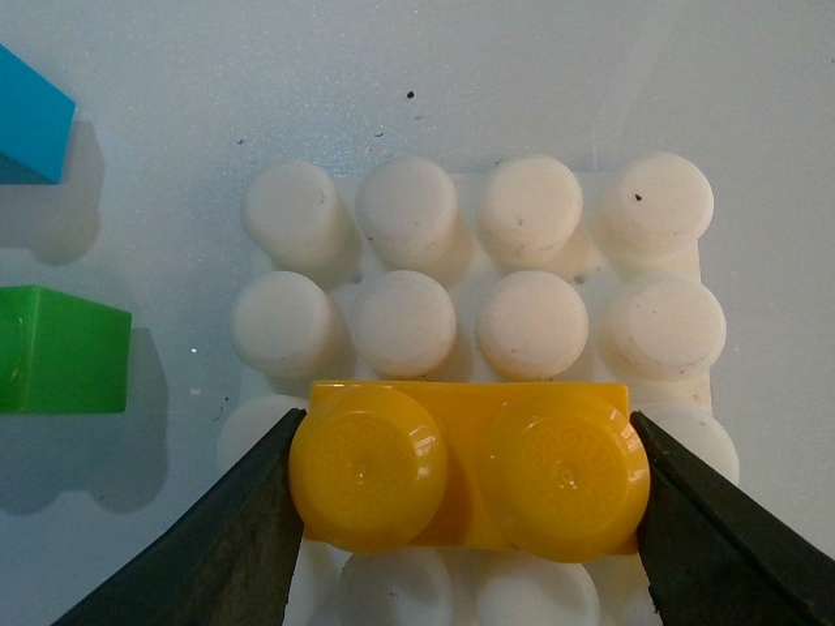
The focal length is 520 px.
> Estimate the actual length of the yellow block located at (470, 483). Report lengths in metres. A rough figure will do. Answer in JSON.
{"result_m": 0.06}
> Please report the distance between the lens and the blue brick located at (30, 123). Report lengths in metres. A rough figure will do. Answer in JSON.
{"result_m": 0.16}
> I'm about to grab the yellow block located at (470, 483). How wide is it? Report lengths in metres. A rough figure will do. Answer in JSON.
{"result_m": 0.03}
